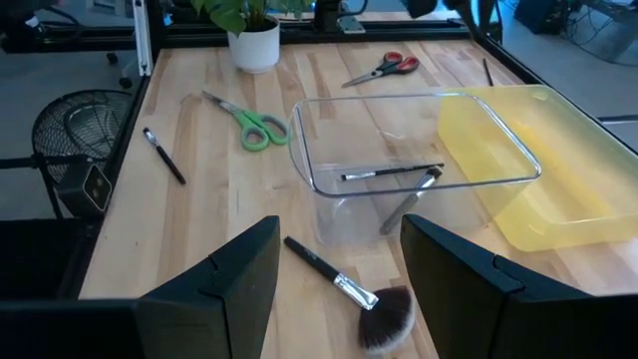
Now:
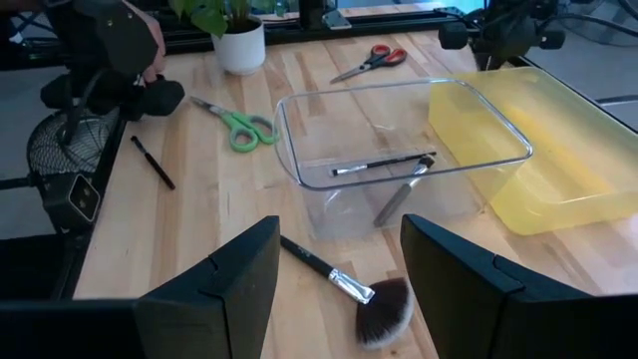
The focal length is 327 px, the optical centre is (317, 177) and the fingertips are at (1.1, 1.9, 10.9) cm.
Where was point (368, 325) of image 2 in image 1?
[371, 330]
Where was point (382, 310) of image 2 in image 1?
[385, 317]
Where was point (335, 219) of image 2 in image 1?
[342, 225]
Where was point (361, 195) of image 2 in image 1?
[369, 203]
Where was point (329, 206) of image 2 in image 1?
[337, 212]
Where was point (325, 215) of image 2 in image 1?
[333, 220]
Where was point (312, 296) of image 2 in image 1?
[317, 299]
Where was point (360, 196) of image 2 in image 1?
[367, 204]
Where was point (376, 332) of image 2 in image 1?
[378, 338]
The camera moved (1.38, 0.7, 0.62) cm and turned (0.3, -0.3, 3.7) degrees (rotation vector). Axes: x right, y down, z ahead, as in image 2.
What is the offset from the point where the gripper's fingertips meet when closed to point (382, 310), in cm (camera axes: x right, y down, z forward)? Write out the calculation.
Same point in image 1: (385, 317)
Lens distortion: small
Corrected for the turn = (385, 317) rotated by (-0.3, 0.3, -3.7) degrees = (396, 314)
Parallax in x = 396 - 382 = 14 px
Pixels from centre = 396 - 317 = 79 px
Depth = (focal length × move right - pixels from centre × move ahead) / parallax = (327 × 1.38 - 79 × 0.62) / 14 = (451.26 - 48.98) / 14 = 402.28 / 14 = 28.7 cm
Right of the camera = (x - centre x) × depth / focal length = (382 - 317) × 28.7 / 327 = 5.7 cm
Down from the camera = (y - centre y) × depth / focal length = (310 - 177) × 28.7 / 327 = 11.7 cm
Offset = (right, down, depth) - fingertips = (5.7, 11.7, 28.7) - (1.1, 1.9, 10.9) = (4.6, 9.8, 17.8) cm
Would closing now pinch that exact spot? no
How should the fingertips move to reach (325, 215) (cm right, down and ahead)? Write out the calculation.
Same point in image 1: (333, 220)
Lens distortion: small
Corrected for the turn = (333, 220) rotated by (-0.3, 0.3, -3.7) degrees = (338, 221)
Parallax in x = 338 - 325 = 13 px
Pixels from centre = 338 - 317 = 21 px
Depth = (focal length × move right - pixels from centre × move ahead) / parallax = (327 × 1.38 - 21 × 0.62) / 13 = (451.26 - 13.02) / 13 = 438.24 / 13 = 33.7 cm
Right of the camera = (x - centre x) × depth / focal length = (325 - 317) × 33.7 / 327 = 0.8 cm
Down from the camera = (y - centre y) × depth / focal length = (215 - 177) × 33.7 / 327 = 3.9 cm
Offset = (right, down, depth) - fingertips = (0.8, 3.9, 33.7) - (1.1, 1.9, 10.9) = (-0.3, 2.0, 22.8) cm
Would closing now pinch that exact spot? no
